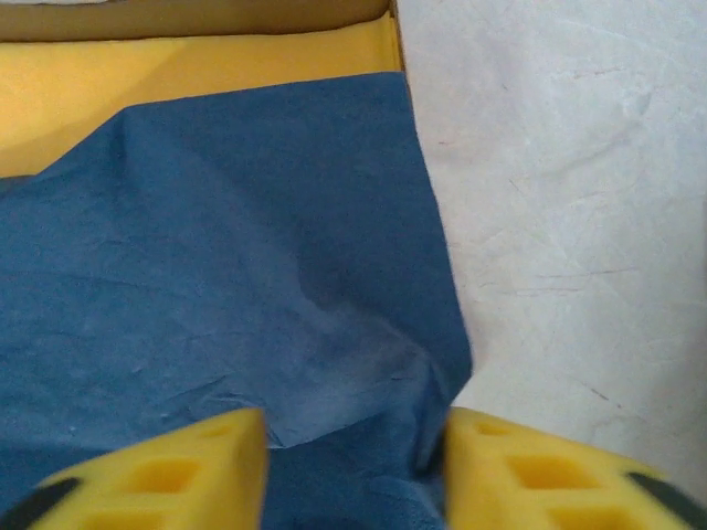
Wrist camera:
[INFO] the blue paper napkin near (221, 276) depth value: 14.6 cm.
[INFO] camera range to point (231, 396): 15.7 cm.
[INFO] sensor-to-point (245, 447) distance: 7.5 cm.
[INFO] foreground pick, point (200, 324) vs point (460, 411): Point (460, 411).
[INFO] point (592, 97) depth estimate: 19.5 cm.
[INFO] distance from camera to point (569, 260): 20.0 cm.
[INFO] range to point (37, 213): 14.1 cm.
